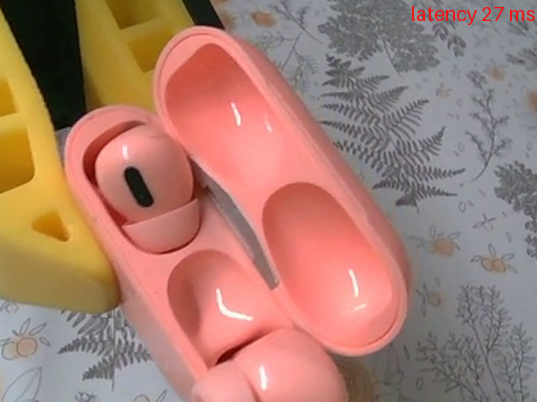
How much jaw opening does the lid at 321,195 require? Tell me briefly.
To grasp the lid at 321,195, the gripper must open about 0.8 inches.
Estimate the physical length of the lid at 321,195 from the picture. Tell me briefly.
Tip to tip, the lid at 321,195 measures about 2.3 inches.
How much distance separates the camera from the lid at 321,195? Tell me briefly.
The depth of the lid at 321,195 is 3.6 inches.
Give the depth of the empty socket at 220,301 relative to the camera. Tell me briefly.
The z-distance from the camera to the empty socket at 220,301 is 4.0 inches.
